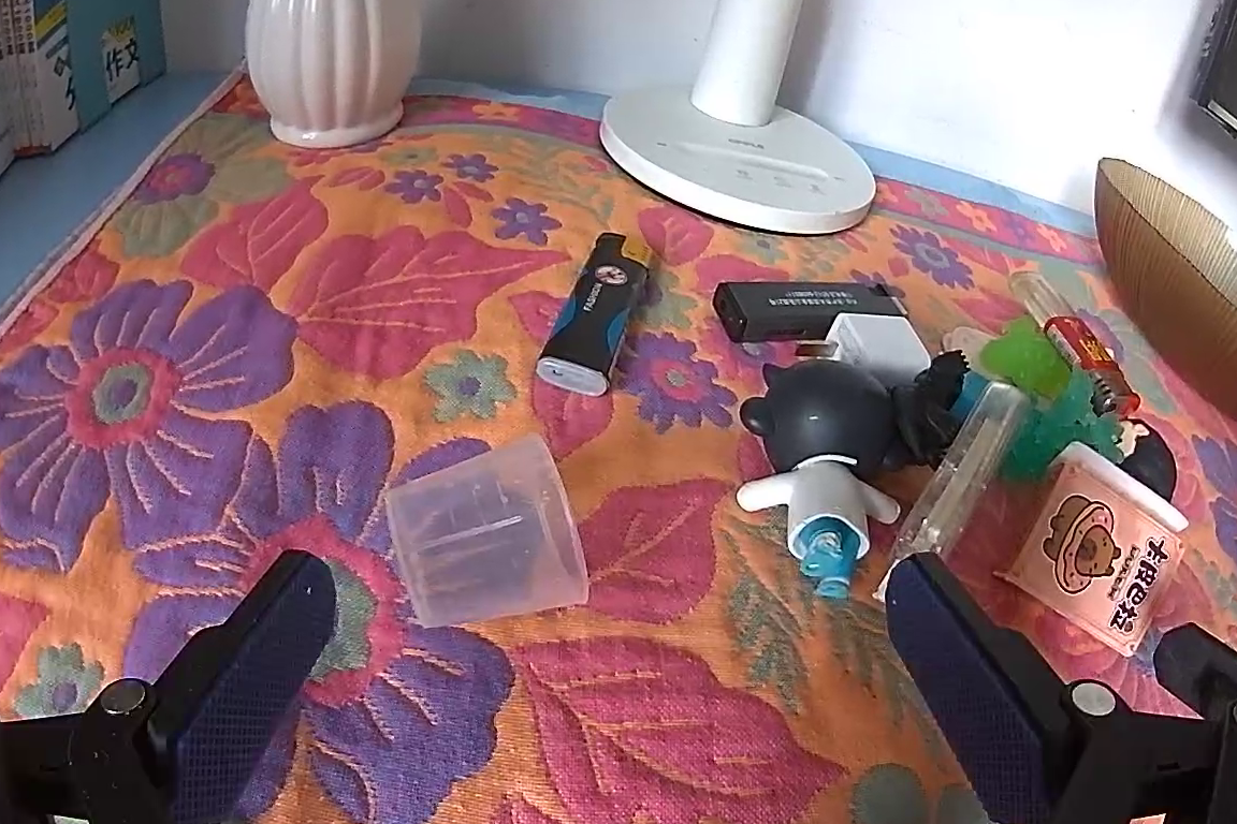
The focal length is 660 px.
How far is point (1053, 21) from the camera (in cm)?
37.9
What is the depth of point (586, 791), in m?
0.117
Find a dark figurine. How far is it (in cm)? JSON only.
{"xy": [829, 433], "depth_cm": 17.2}
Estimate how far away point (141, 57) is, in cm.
35.4
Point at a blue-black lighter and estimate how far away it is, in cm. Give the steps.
Pixel: (598, 315)
Opposite edges: (568, 300), (627, 329)
Size in the image = √((627 - 568)² + (329 - 300)²) = 66 px
Actual size ≈ 2.2 cm
Depth = focal length × actual size / size in the image = 660 × 2.2 / 66 = 22.0 cm
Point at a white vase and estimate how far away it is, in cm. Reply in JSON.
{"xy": [330, 4], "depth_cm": 24.8}
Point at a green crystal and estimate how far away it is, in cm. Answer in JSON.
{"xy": [1044, 401], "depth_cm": 20.1}
